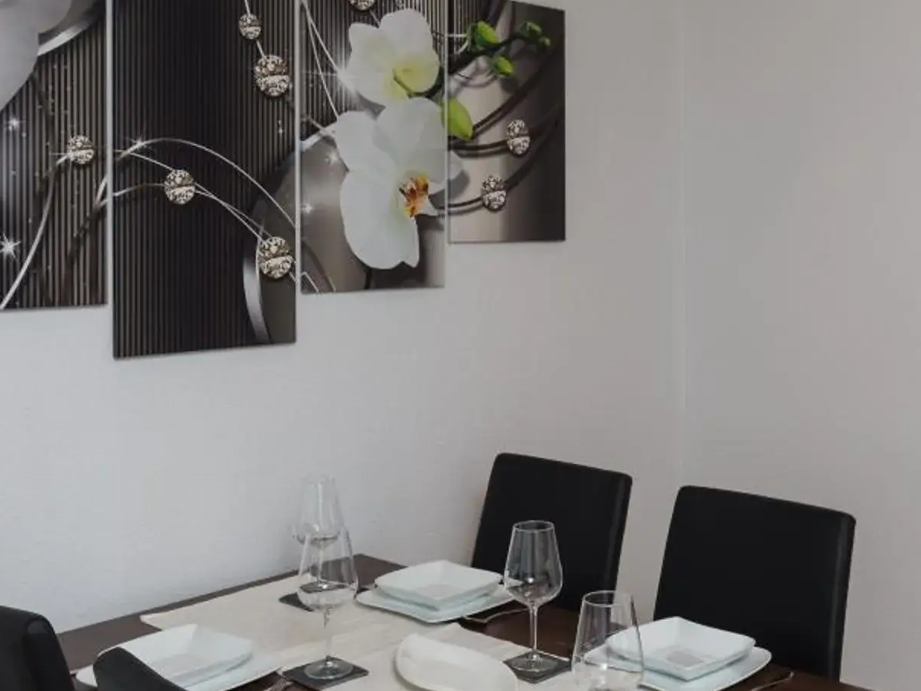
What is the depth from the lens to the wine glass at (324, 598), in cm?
206.8
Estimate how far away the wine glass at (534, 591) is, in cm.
197.2
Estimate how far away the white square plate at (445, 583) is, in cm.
245.7
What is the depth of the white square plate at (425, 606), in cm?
238.1
